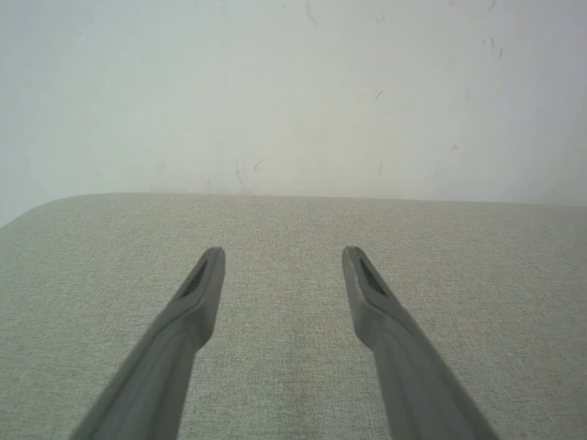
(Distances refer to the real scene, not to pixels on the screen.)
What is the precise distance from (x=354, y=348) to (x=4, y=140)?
0.71 metres

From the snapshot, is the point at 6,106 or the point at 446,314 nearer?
the point at 446,314

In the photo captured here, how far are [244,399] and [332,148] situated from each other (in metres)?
0.45

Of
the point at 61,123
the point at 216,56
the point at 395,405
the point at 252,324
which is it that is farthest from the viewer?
the point at 61,123

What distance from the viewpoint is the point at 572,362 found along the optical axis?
7.84 inches

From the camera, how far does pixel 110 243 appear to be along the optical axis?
1.043 ft

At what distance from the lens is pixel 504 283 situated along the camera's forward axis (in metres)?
0.26

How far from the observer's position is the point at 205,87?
490 millimetres

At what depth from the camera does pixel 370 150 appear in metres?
0.55

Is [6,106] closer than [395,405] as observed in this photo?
No

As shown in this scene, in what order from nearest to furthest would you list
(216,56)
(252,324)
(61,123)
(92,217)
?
(252,324) < (92,217) < (216,56) < (61,123)

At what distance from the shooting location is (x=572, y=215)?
0.41 m

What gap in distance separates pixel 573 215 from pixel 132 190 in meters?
0.73

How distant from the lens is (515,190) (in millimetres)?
585

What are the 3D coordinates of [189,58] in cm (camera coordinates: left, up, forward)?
(16.4, 25.4, 46.6)

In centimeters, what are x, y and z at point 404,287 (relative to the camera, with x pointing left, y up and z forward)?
(-9.4, -5.8, 25.8)

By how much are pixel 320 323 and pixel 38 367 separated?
0.19 meters

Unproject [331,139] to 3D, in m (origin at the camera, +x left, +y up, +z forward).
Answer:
(-0.068, 0.143, 0.535)

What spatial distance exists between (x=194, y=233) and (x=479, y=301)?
11.02 inches

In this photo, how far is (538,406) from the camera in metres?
0.18

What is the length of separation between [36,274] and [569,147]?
812 mm

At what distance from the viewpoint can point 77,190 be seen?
59.7 cm

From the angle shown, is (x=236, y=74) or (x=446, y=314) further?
(x=236, y=74)
